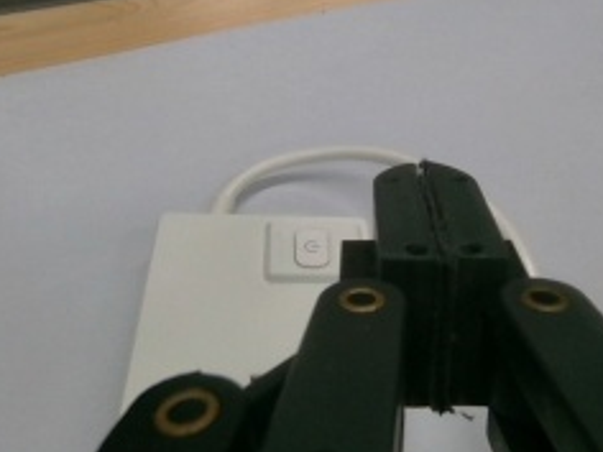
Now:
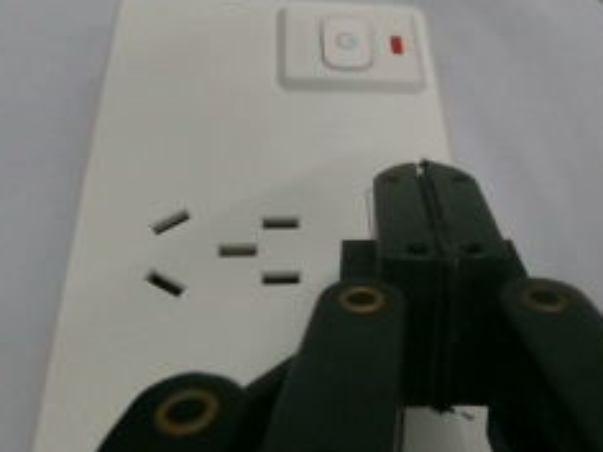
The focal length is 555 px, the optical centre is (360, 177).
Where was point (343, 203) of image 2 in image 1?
hidden
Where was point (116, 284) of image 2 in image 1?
hidden
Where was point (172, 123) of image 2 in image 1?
[193, 308]
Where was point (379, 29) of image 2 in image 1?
[334, 236]
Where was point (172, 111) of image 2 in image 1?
[193, 299]
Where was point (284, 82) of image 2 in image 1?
[268, 278]
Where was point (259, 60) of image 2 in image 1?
[252, 260]
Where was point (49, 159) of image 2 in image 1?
[101, 330]
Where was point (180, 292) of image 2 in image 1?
hidden
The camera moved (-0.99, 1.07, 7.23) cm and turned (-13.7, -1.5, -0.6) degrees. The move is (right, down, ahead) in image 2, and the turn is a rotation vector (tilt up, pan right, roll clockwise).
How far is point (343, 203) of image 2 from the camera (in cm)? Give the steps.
In image 1: hidden, so can't triangulate
Estimated depth ~ 12.6 cm
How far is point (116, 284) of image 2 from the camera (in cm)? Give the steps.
In image 1: hidden, so can't triangulate
Estimated depth ~ 11.0 cm
